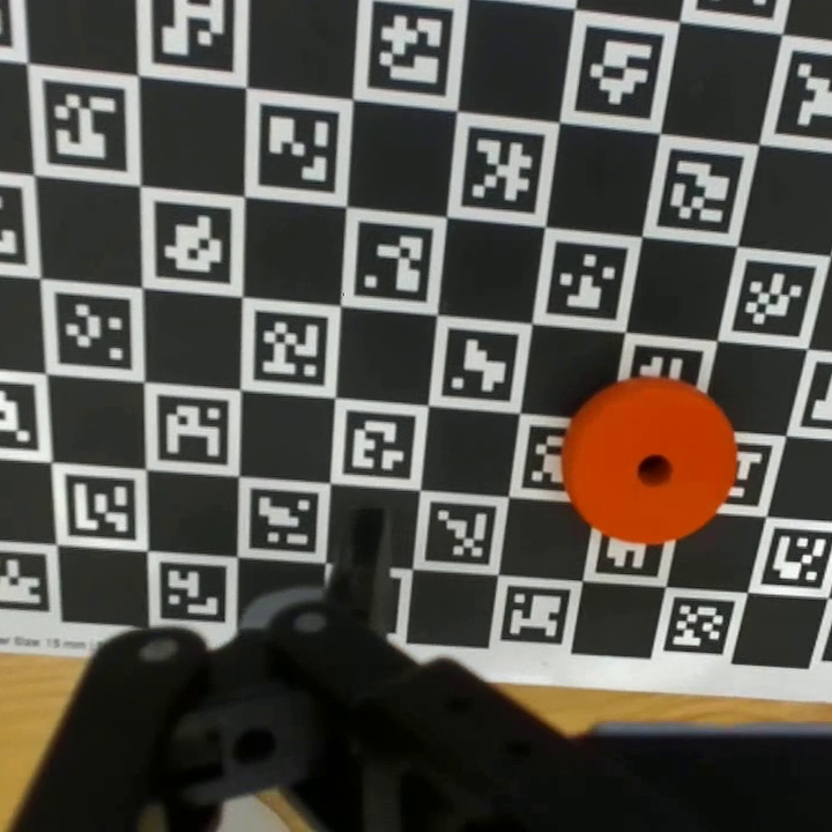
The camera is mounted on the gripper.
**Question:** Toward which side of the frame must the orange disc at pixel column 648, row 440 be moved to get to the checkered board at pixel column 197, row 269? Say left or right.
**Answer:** left

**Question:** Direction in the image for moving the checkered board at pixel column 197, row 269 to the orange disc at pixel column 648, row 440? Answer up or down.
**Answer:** down

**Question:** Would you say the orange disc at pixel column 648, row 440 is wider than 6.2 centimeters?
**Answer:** No.

